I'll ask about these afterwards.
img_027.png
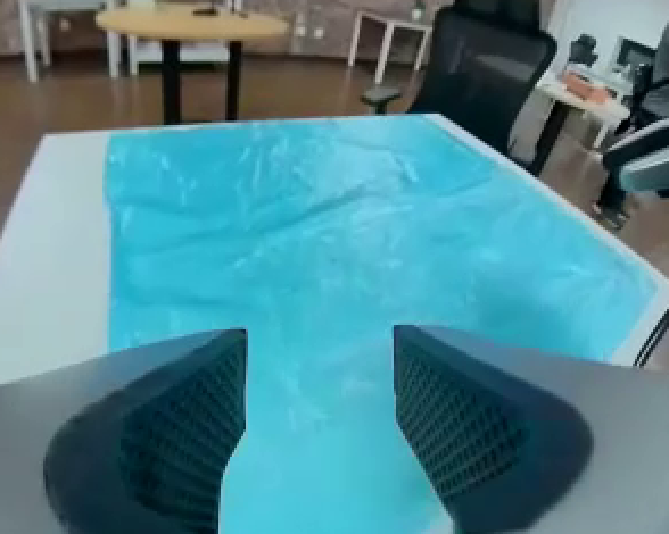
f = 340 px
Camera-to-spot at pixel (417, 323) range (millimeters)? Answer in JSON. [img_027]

{"estimate_mm": 328}

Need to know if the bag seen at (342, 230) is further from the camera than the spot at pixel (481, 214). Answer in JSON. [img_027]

{"estimate": false}

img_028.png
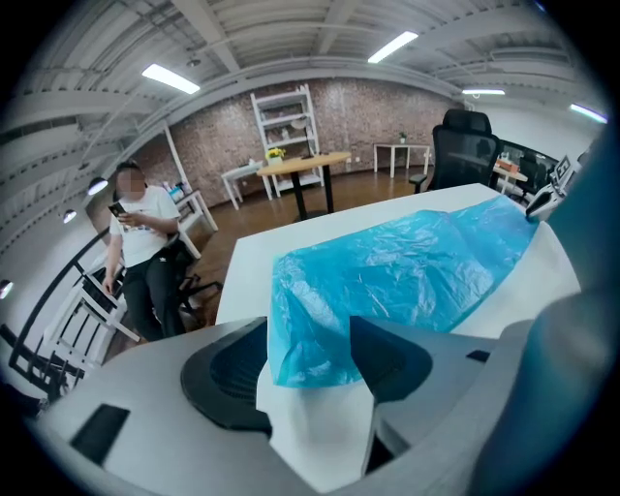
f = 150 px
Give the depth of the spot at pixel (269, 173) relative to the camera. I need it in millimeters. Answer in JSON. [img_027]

{"estimate_mm": 449}

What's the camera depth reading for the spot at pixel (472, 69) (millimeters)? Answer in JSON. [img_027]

{"estimate_mm": 1180}

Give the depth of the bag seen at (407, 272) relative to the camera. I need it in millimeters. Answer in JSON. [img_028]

{"estimate_mm": 151}

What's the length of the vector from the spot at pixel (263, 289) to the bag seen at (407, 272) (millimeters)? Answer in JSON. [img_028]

{"estimate_mm": 176}

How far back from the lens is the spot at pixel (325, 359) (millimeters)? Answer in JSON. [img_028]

{"estimate_mm": 103}

